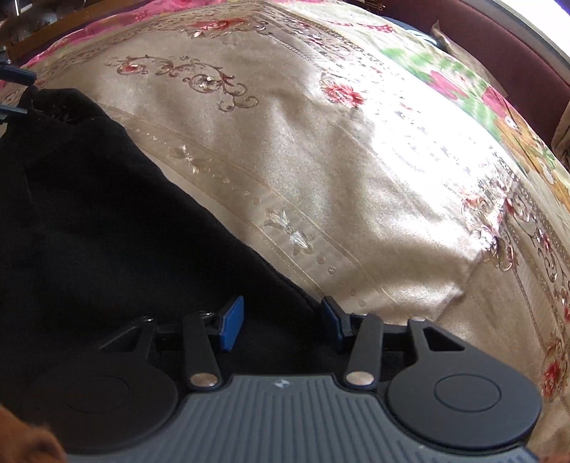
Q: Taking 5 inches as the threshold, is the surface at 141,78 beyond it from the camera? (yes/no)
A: yes
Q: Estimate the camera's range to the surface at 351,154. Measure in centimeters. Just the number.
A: 21.7
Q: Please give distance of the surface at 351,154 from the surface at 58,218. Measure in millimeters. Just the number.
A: 232
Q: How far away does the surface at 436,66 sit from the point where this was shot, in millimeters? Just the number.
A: 436
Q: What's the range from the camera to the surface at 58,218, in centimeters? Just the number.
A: 12.6
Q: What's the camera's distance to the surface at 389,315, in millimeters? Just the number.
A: 157
